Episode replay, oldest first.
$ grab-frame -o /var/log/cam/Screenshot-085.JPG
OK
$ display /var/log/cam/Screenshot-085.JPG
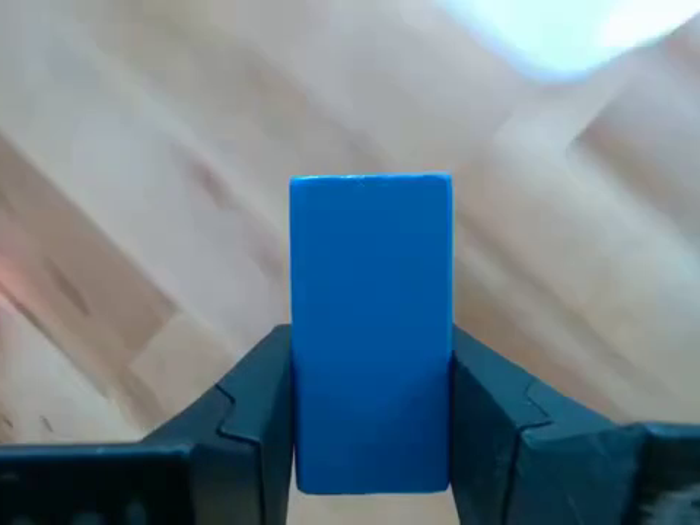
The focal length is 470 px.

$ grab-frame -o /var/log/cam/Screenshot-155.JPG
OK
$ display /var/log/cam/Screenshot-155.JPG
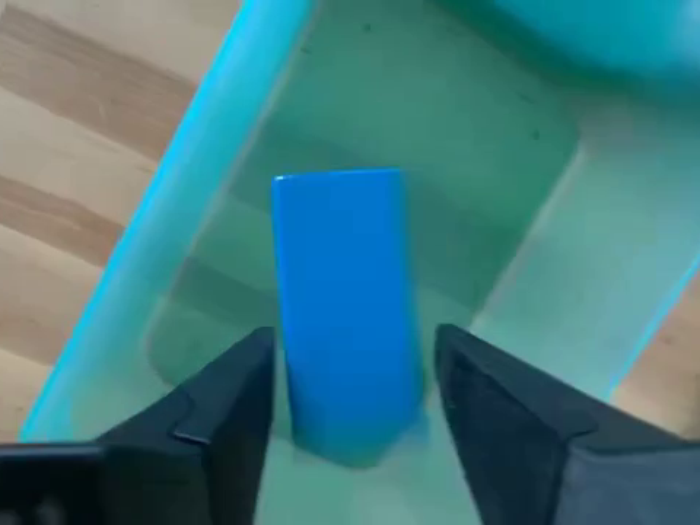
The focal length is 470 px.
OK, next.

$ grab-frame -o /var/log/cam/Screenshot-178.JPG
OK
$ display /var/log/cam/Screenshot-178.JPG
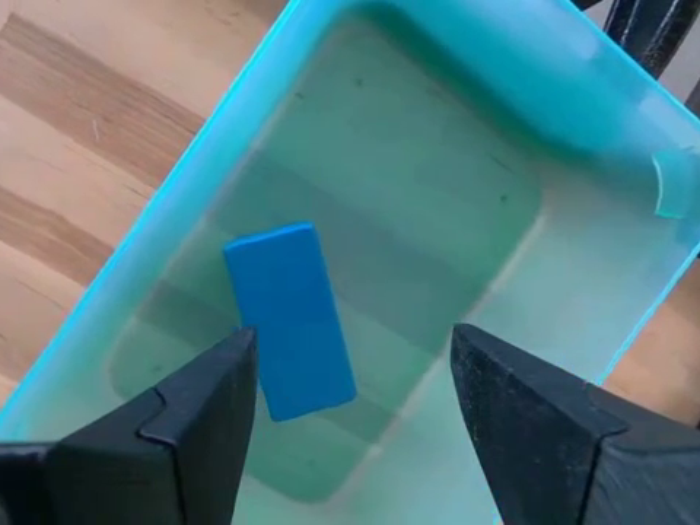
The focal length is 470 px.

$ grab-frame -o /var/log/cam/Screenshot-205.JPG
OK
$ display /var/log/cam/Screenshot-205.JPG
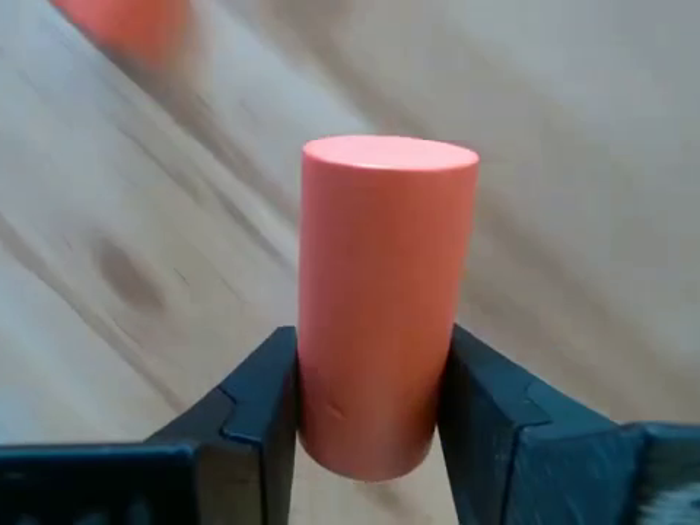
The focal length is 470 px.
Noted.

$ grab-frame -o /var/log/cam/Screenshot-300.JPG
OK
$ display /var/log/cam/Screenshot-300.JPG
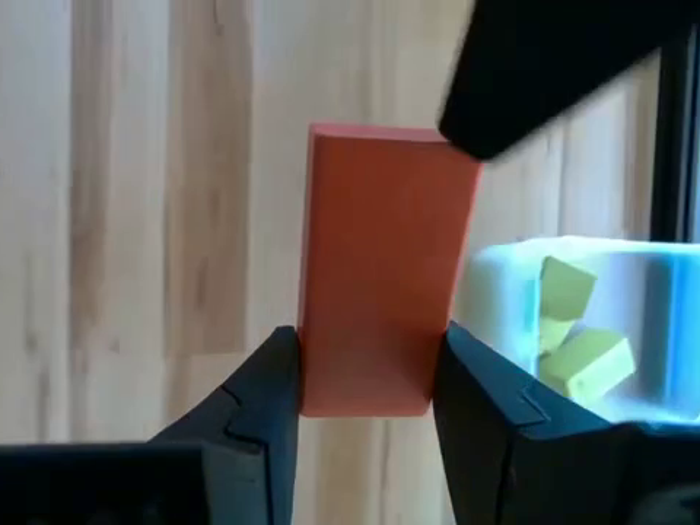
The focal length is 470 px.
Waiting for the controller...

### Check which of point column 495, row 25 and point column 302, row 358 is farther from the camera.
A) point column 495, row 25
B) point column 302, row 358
B

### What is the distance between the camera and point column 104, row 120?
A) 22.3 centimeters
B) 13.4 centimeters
A

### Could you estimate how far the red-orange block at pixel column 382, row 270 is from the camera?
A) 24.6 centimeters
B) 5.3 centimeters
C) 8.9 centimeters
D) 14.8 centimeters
C

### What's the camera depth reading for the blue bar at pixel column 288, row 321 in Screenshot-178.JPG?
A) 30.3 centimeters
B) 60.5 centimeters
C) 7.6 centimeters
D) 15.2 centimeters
D

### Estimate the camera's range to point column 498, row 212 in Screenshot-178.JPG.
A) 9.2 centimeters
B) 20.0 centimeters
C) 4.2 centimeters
B

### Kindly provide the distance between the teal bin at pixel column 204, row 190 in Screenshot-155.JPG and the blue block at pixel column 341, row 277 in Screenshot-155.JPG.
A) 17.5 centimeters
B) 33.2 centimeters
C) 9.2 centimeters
C

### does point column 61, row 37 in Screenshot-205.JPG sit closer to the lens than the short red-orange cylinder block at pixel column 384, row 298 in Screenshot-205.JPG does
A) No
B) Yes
A

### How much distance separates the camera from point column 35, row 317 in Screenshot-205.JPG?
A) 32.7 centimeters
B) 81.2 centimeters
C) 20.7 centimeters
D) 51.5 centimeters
C

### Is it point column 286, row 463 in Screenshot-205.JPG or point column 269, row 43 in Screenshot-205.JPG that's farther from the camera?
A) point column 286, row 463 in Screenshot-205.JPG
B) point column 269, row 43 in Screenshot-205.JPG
B

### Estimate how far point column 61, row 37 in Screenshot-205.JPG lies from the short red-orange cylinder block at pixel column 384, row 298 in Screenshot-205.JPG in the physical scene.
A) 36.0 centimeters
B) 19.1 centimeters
B

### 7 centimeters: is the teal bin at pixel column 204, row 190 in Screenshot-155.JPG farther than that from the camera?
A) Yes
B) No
A

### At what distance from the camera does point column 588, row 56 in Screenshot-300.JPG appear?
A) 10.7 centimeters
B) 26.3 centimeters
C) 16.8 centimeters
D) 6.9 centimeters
D

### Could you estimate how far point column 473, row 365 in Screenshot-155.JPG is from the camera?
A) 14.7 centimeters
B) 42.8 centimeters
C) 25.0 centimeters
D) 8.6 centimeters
D

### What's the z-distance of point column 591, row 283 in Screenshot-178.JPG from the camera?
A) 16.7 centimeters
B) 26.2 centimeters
A

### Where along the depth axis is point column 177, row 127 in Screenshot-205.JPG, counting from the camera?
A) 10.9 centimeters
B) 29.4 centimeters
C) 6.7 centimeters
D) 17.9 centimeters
D

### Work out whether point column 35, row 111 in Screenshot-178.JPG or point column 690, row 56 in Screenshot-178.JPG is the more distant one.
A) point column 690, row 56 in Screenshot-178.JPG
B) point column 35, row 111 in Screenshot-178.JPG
A

